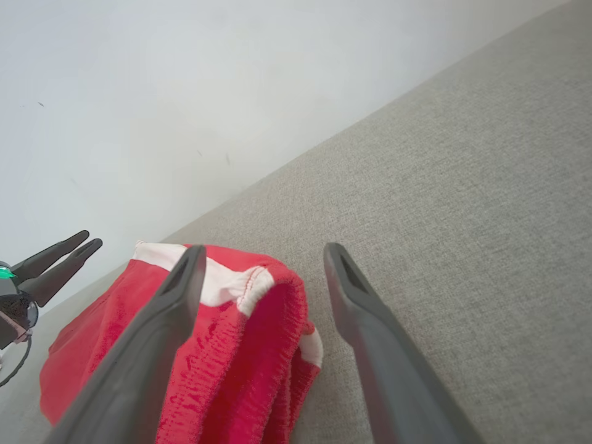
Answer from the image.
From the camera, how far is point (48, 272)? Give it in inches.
Roughly 11.2 inches from the viewpoint.
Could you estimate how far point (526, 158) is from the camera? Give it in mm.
174 millimetres from the camera.
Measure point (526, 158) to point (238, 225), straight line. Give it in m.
Best guess: 0.230 metres.
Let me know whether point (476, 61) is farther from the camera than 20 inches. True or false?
False.
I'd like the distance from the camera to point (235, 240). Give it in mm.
Roughly 280 millimetres from the viewpoint.
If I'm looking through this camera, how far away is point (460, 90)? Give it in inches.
It's about 10.5 inches away.
